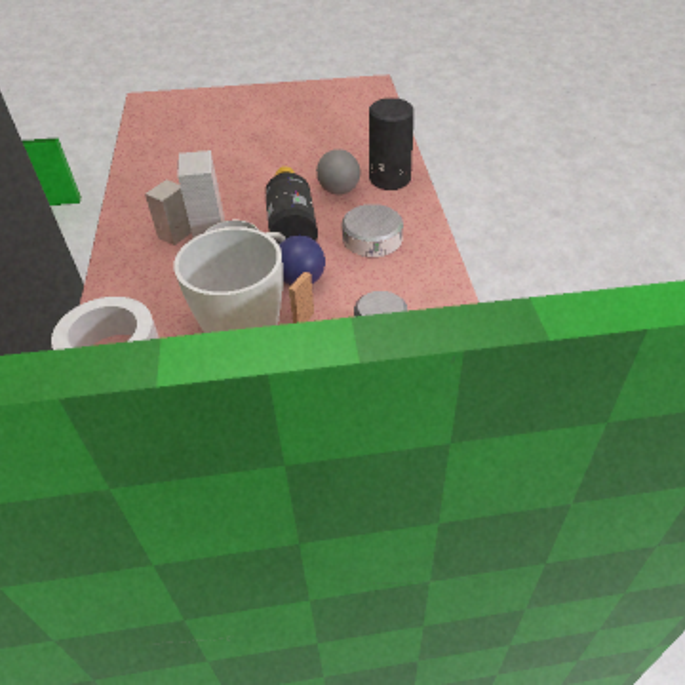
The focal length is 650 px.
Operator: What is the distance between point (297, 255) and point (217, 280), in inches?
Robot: 4 inches.
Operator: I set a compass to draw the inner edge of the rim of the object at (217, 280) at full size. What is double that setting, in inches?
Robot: 4 inches.
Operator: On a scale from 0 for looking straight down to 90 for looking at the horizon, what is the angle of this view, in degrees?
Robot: 43°.
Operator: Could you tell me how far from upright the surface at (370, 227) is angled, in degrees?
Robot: 89°.
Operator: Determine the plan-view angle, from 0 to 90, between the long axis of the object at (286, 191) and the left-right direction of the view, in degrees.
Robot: 82°.
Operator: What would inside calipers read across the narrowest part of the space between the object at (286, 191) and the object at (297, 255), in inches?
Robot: 1 inch.
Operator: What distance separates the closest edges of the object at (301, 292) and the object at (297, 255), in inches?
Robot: 1 inch.
